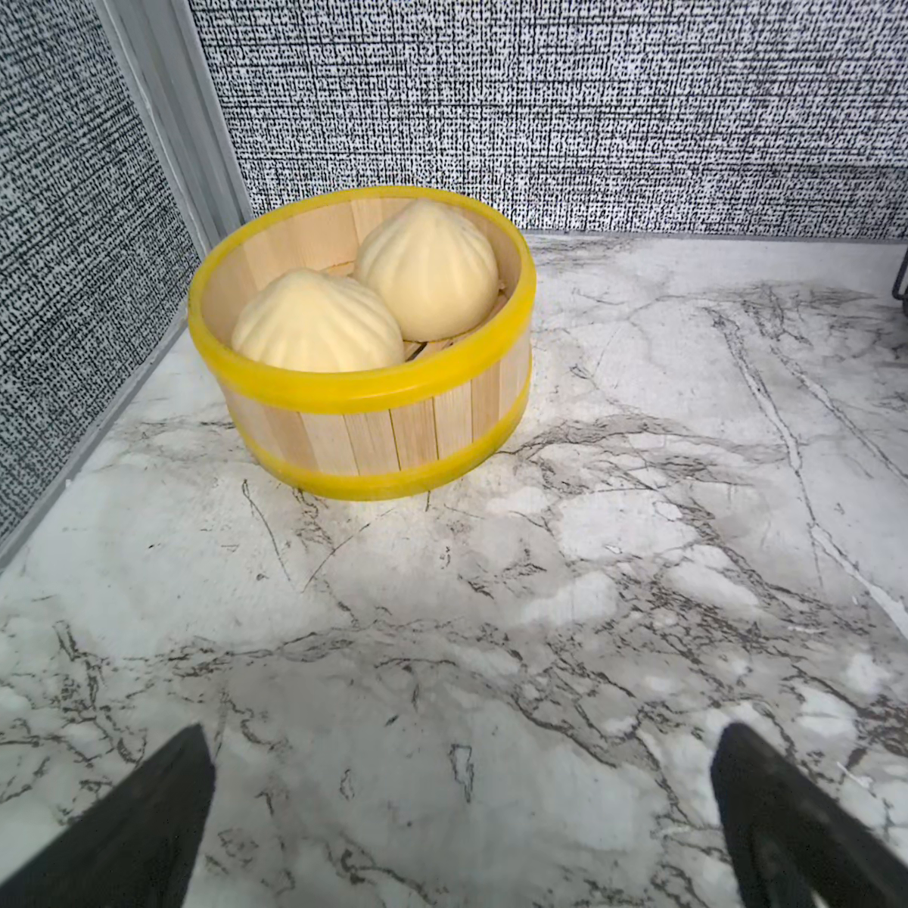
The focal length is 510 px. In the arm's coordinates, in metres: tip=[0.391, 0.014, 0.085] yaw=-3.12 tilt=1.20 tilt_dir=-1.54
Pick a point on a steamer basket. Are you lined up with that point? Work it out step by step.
Steamer basket: at (372, 436)
Spot straight below the gripper: (459, 826)
Gap right in the image ≈ -0.031 m
Gap up in the image ≈ 0.118 m
Image right, in the arm's axes = (cos(yaw), sin(yaw)) = (cos(-3.12), sin(-3.12)) = (-1.000, -0.022)
Image up, in the arm's axes = (-sin(yaw), cos(yaw)) = (0.022, -1.000)
Move = gap right × image right + gap up × image up = -0.031 × (-1.000, -0.022) + 0.118 × (0.022, -1.000) = (0.034, -0.117) m
Target = tip + move = (0.391, 0.014) + (0.034, -0.117) = (0.425, -0.103) m
Distance to move = √(0.034² + (-0.117)²) = 0.122 m
Lined up (within 0.02 m)? 0.122 ≥ 0.02, so no
